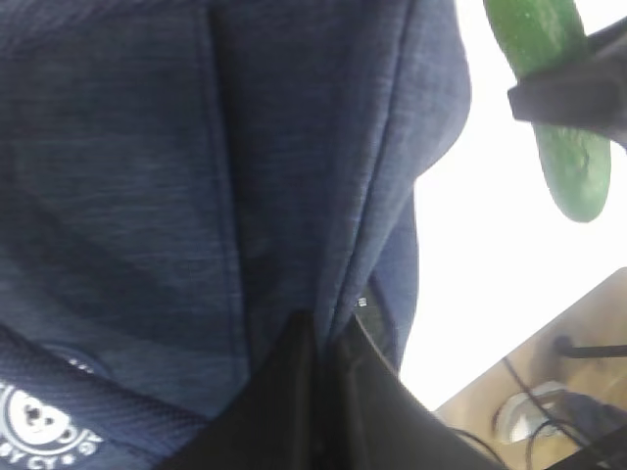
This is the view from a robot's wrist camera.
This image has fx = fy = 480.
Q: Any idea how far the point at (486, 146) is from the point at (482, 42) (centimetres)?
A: I'd say 8.1 centimetres.
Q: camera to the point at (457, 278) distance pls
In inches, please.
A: 15.8 inches from the camera.
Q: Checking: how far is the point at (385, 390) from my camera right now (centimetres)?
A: I'd say 8.2 centimetres.
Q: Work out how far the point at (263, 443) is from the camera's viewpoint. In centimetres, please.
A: That's 6.7 centimetres.
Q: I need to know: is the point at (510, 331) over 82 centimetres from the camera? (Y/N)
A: N
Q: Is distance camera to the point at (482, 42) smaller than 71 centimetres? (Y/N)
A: Y
